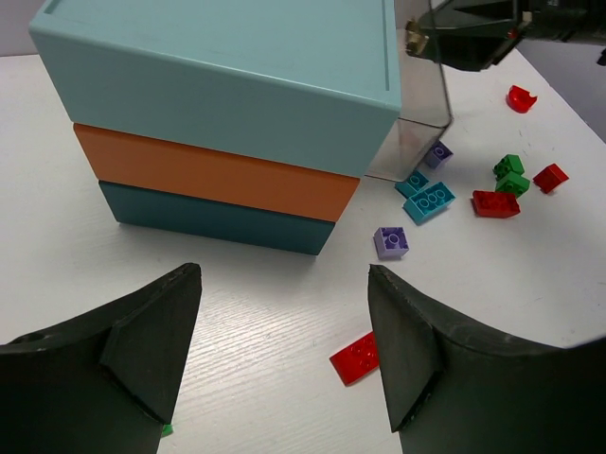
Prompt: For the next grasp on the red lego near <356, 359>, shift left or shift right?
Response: Right

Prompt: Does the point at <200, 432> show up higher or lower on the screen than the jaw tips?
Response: Lower

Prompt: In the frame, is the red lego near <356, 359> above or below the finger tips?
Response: Below

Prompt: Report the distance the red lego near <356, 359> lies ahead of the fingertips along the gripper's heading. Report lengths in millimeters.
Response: 55 mm

